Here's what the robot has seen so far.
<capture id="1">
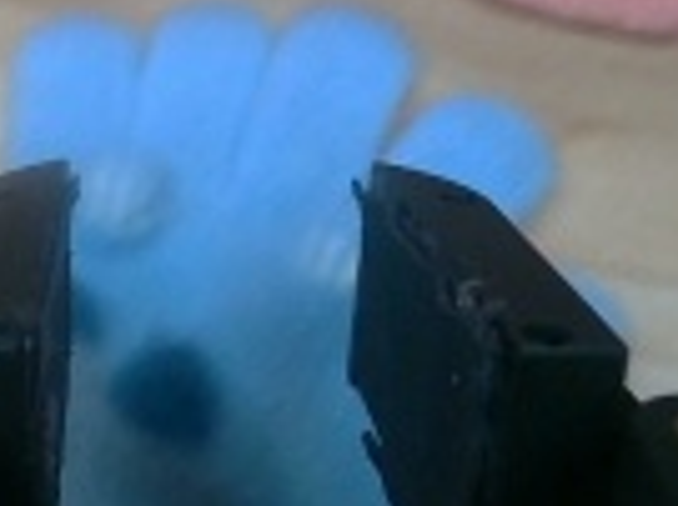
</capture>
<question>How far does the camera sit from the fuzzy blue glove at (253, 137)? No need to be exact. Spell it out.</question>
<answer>Six inches</answer>
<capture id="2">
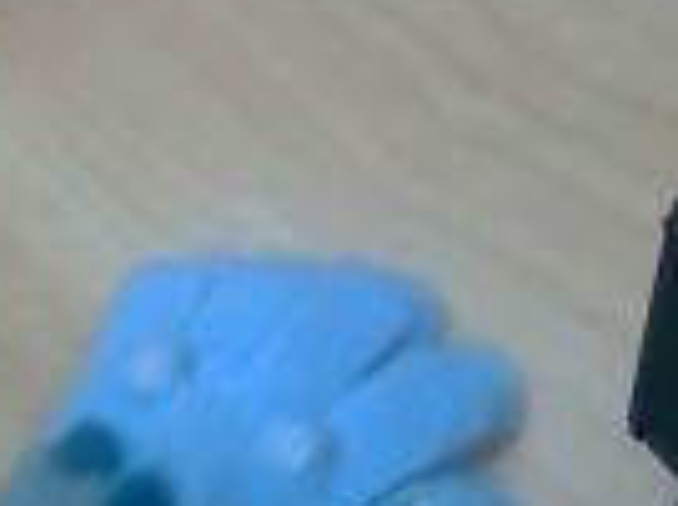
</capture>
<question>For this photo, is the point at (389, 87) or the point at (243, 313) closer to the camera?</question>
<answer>The point at (243, 313)</answer>
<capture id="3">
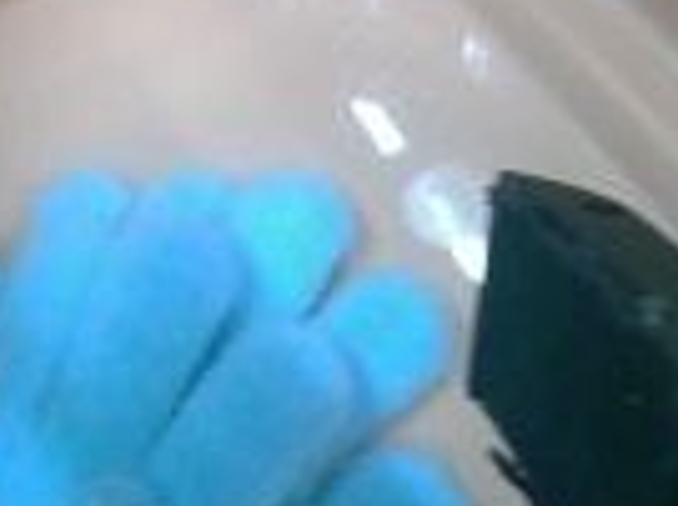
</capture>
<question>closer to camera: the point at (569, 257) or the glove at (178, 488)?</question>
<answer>The point at (569, 257)</answer>
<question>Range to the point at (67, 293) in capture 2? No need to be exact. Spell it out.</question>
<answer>Nine inches</answer>
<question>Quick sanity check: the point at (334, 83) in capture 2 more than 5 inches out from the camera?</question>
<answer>Yes</answer>
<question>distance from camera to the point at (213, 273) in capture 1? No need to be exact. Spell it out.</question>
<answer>Six inches</answer>
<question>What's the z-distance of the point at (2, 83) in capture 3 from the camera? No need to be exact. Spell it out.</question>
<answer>Eight inches</answer>
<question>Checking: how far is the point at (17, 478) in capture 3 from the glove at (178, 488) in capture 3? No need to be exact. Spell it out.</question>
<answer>One inch</answer>
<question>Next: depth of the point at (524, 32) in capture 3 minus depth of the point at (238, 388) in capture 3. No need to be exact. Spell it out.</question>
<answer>Two inches</answer>
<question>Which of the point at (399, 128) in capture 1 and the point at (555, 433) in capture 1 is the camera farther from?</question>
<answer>The point at (399, 128) in capture 1</answer>
